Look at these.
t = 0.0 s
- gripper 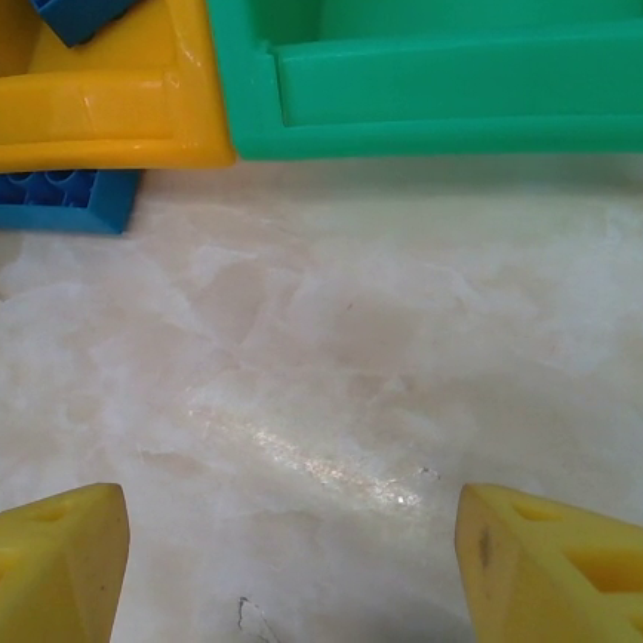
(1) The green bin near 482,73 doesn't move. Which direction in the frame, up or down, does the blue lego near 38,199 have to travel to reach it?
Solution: up
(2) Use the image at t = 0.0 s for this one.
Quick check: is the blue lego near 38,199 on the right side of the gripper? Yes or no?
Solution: no
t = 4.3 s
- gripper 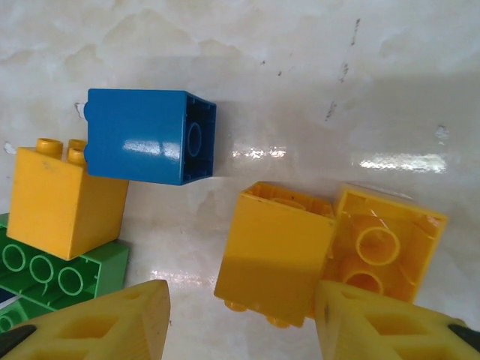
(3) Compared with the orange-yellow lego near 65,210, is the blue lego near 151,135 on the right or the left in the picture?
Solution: right
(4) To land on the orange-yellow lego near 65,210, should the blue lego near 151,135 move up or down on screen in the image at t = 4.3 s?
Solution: down
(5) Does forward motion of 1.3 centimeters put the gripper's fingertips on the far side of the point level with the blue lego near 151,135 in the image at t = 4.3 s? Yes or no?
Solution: no
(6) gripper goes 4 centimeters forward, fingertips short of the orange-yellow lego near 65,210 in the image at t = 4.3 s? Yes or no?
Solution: no
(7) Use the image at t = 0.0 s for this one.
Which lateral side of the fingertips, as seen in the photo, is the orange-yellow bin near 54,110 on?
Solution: left
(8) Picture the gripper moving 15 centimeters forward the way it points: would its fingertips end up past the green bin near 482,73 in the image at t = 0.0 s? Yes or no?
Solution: yes
